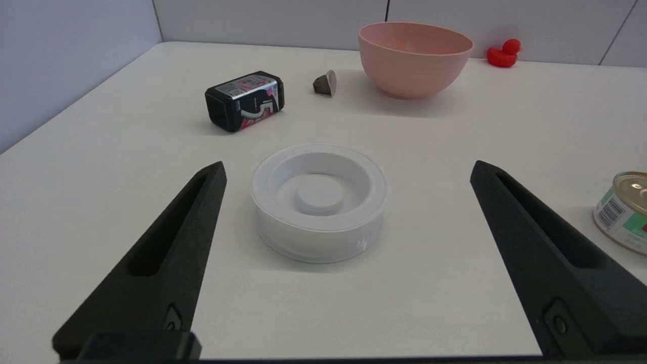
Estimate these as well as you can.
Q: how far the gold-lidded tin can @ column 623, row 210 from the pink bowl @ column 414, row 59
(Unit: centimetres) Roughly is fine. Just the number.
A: 24
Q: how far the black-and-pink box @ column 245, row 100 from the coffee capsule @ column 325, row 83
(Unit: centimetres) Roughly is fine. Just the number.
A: 13
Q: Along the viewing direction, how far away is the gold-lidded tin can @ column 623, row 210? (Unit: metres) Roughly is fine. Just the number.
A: 0.25
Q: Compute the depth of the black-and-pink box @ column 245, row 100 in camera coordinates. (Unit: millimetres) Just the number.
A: 348
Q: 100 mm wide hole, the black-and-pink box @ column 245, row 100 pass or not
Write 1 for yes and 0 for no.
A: 1
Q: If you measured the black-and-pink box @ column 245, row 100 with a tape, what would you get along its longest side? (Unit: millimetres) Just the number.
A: 90
